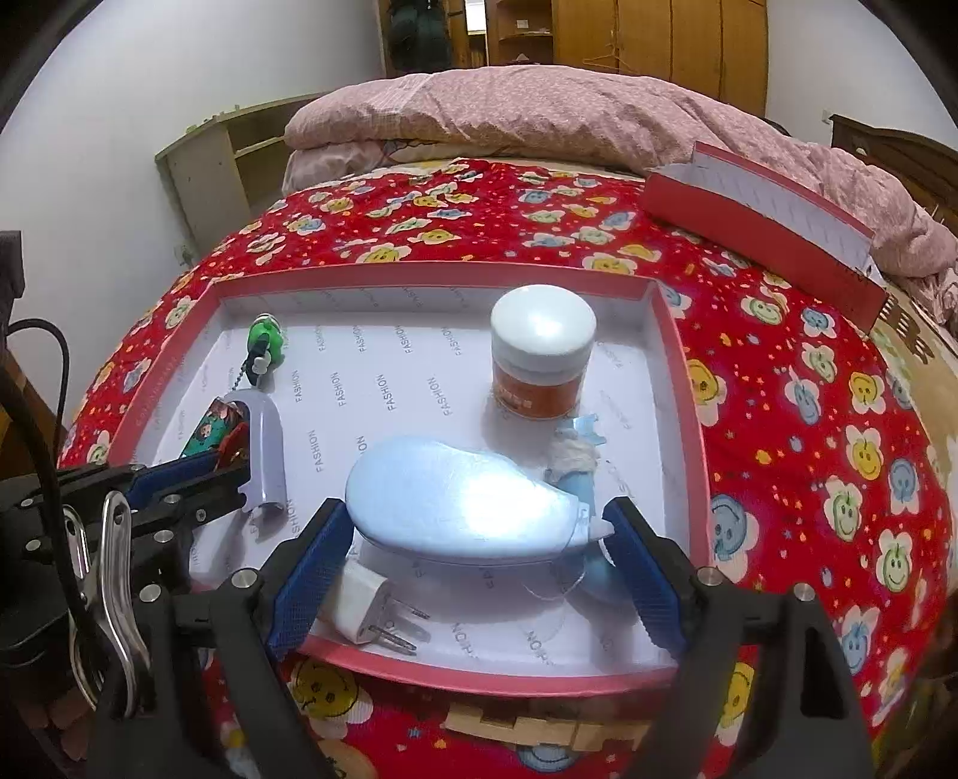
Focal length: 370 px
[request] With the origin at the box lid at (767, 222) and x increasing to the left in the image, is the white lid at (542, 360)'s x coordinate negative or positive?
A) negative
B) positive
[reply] B)
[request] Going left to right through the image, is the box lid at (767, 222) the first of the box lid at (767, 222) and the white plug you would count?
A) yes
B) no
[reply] B)
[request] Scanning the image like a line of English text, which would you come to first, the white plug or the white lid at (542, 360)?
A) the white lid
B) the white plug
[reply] B)
